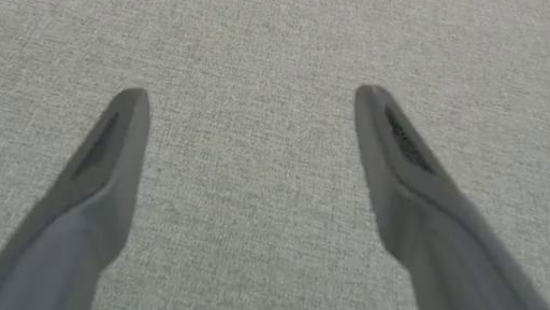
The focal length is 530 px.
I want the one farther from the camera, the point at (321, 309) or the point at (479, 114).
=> the point at (479, 114)
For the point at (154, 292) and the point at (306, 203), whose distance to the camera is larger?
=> the point at (306, 203)
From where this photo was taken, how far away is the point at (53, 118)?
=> 183 mm
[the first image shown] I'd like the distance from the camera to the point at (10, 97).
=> 184 mm
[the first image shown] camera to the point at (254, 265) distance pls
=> 173 mm
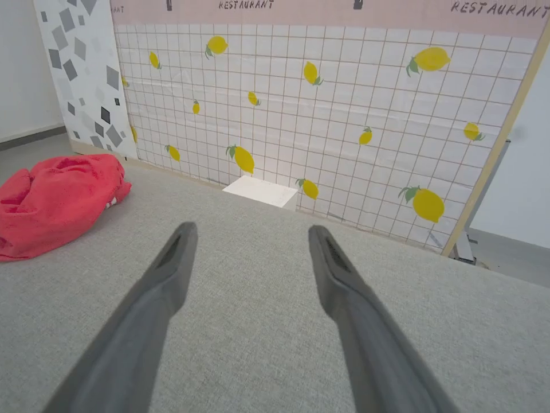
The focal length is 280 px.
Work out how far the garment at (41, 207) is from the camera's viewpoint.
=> 282 mm
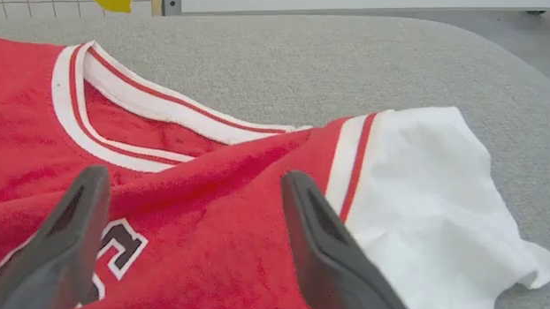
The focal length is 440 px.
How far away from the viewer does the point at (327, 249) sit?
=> 86 mm
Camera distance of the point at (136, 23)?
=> 353 mm
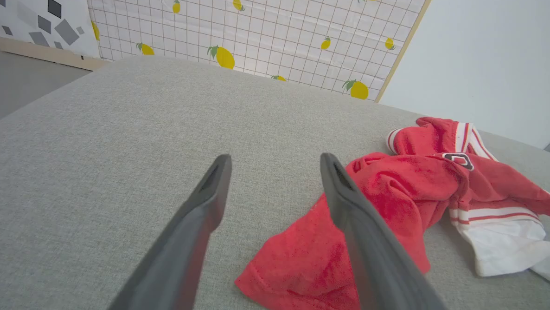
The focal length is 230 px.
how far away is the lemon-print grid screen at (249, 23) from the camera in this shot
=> 828 mm
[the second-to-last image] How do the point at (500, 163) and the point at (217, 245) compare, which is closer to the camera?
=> the point at (217, 245)
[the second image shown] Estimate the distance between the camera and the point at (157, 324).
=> 71 mm
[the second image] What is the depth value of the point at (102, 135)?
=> 1277 mm
